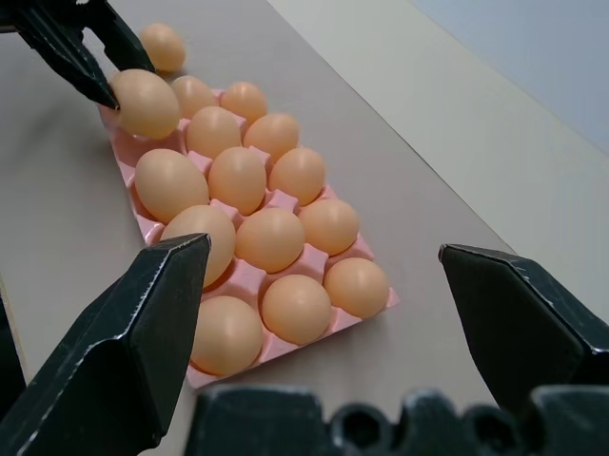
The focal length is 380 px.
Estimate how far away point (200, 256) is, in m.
0.094
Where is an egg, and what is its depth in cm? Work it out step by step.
Position in the image: (271, 235)
Edges: (242, 223), (300, 252)
Size in the image = √((300 - 242)² + (252 - 223)²) = 65 px
True size ≈ 3.9 cm
Depth = focal length × true size / size in the image = 380 × 3.9 / 65 = 22.8 cm
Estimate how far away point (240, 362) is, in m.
0.181
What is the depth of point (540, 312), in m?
0.064
